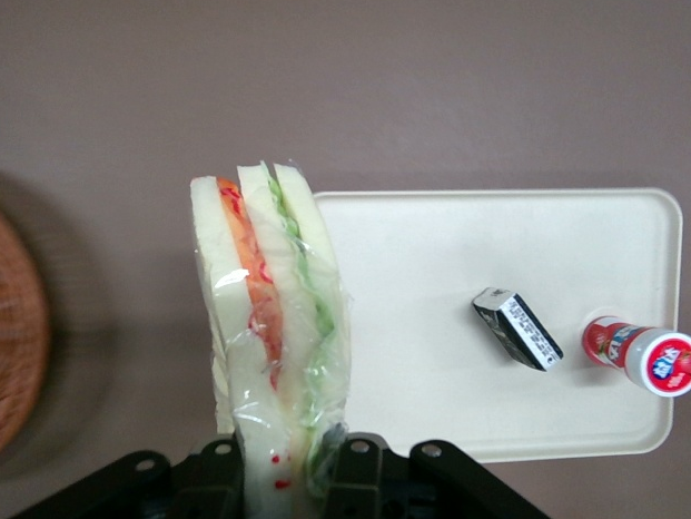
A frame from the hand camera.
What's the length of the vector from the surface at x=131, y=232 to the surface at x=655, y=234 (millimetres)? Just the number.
510
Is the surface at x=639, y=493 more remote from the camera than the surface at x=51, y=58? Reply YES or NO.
YES
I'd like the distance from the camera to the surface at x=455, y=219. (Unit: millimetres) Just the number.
415
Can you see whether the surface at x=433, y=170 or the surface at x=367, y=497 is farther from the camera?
surface at x=433, y=170
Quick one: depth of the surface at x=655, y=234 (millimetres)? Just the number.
430
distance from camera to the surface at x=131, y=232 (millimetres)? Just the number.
397
